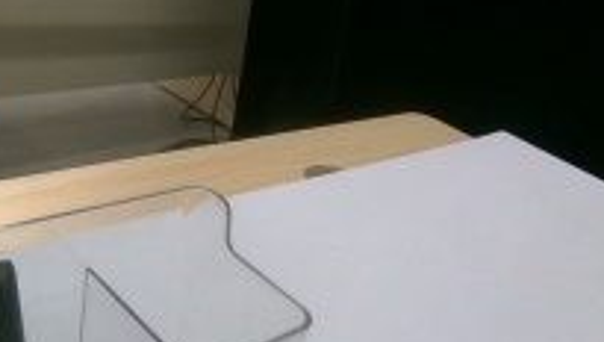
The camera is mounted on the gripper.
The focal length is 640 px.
**What's the range from the camera to the spot at x=411, y=110?**
1.51 metres.

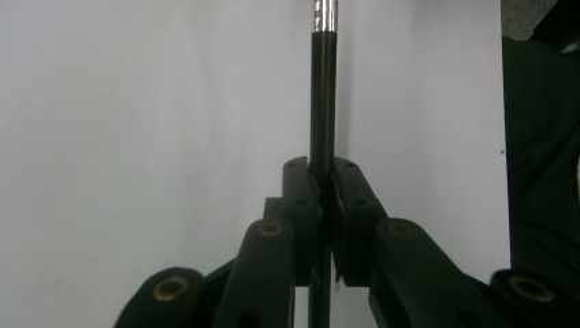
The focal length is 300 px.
**What's the range from the camera to the spot at x=372, y=97?**
0.19 metres.

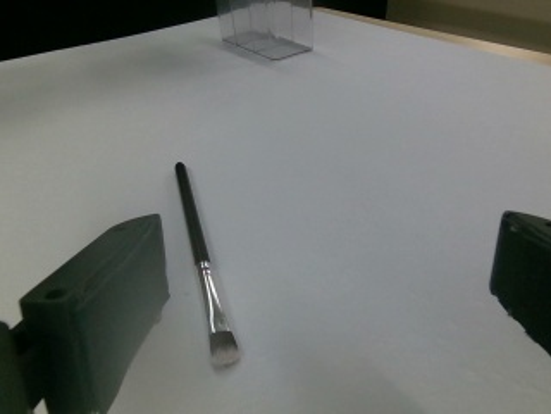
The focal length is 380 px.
**What's the range from the camera to the spot at x=426, y=318?**
0.15 metres.

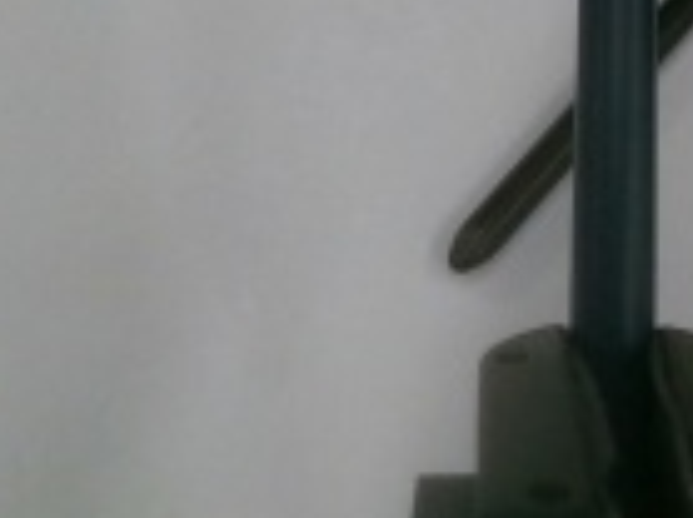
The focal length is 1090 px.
**What's the range from the camera to the handle seen at x=610, y=77?**
0.09 metres.

